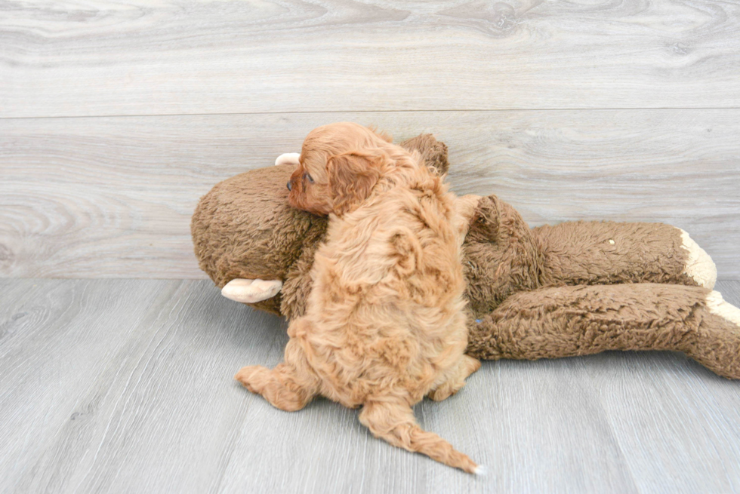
Query: depth of the point at (x=451, y=23) relative to the puppy at (x=377, y=292), how much more
[inches]
Result: 5.6 inches
Query: Camera distance of the point at (x=177, y=19) in inches?
Result: 30.0 inches
Query: Is the point at (x=268, y=336) more distant from the camera than 60 inches?
Result: no
Query: How far is the point at (x=355, y=101) from where the picture was taken in inches?
Result: 30.2 inches
